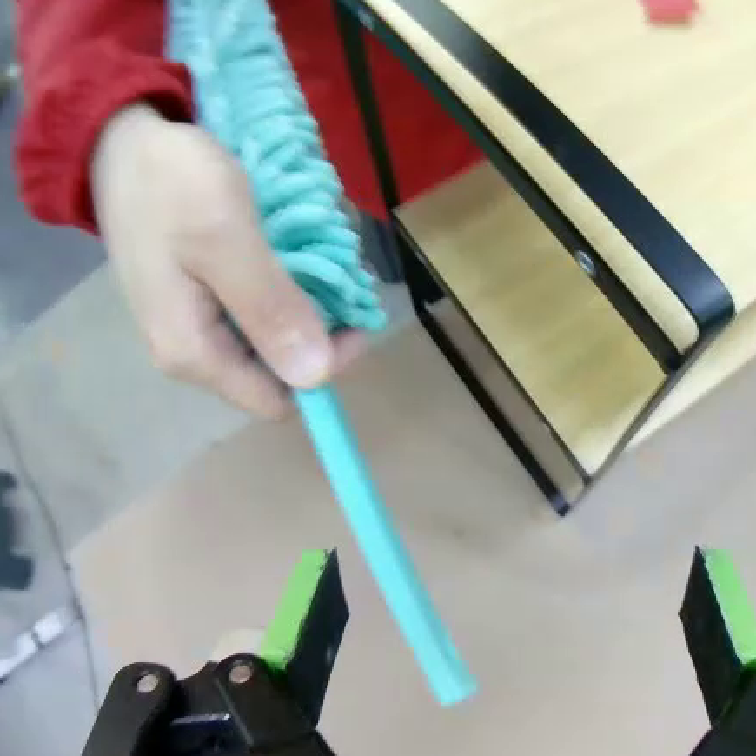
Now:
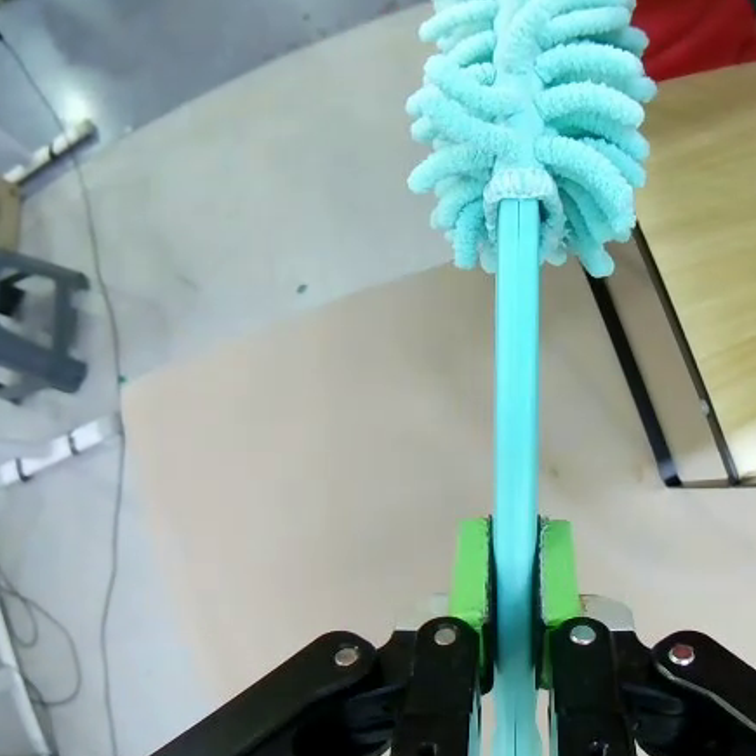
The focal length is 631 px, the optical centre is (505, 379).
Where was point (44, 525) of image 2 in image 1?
[29, 723]
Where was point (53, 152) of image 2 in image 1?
out of view
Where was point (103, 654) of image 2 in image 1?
out of view
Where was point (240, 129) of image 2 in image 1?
[125, 305]
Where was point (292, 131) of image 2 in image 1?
hidden
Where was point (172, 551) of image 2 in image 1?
hidden
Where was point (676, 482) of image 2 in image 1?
[566, 509]
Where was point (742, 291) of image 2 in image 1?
[552, 327]
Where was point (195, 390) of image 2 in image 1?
[136, 539]
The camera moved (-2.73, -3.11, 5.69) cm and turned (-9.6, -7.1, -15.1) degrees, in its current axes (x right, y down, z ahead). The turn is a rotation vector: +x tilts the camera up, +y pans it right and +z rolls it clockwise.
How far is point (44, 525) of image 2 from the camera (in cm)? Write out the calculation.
In image 1: (29, 723)
Lens distortion: too large to triangulate
Estimated depth ~ 133.7 cm
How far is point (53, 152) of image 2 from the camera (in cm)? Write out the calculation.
In image 1: out of view, so can't triangulate
Estimated depth ~ 157.2 cm
